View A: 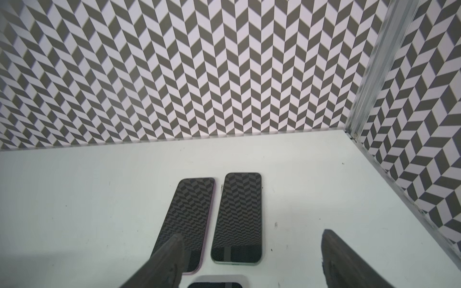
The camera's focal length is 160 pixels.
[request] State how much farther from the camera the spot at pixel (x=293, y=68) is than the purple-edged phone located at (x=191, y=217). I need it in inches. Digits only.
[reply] 4.0
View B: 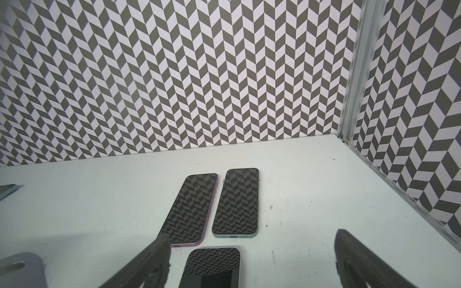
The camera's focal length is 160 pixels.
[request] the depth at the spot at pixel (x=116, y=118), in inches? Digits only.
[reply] 18.0
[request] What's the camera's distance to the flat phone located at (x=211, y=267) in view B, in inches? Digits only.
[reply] 8.0
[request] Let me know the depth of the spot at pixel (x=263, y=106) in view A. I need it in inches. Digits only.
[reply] 16.1
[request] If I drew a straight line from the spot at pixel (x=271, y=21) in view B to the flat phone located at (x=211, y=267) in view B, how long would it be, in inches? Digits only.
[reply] 17.8
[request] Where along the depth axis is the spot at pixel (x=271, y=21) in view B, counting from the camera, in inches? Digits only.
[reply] 14.2
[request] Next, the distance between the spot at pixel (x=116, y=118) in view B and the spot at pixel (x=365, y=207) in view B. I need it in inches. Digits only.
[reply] 24.5
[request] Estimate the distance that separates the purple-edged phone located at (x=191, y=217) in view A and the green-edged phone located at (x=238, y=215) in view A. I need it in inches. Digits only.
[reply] 3.0
